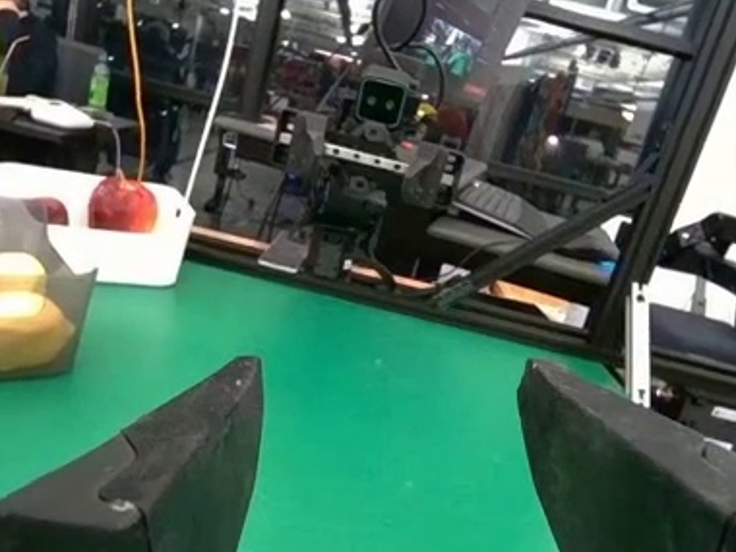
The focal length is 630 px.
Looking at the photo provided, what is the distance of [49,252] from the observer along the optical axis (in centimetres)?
52.4

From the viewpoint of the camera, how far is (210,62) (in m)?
2.822

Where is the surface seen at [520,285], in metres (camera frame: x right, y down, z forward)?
(0.251, 0.016, 1.056)

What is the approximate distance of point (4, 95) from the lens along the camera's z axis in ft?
6.884

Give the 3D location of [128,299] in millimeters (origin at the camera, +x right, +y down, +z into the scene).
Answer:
(-244, 24, 625)

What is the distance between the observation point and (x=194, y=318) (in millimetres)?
618

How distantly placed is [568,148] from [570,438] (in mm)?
2892

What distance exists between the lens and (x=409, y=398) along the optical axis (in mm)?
573

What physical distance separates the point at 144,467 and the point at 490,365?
65.6cm

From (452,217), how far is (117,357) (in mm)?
782

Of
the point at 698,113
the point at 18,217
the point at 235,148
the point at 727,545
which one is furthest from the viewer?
the point at 235,148

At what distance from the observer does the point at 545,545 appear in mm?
417

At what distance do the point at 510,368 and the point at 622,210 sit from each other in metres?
0.260

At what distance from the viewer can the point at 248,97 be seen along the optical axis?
1116 millimetres

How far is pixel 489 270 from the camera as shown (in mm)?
838

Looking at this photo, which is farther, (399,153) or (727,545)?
(399,153)

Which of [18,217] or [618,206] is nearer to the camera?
[18,217]

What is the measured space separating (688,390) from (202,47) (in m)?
2.594

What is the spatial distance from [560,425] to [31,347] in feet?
1.428

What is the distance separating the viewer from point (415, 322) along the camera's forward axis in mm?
769

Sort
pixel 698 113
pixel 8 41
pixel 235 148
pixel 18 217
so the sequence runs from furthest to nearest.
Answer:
1. pixel 8 41
2. pixel 235 148
3. pixel 698 113
4. pixel 18 217

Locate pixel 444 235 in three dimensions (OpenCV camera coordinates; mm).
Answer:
(131, -70, 1096)

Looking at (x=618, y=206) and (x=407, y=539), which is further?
(x=618, y=206)
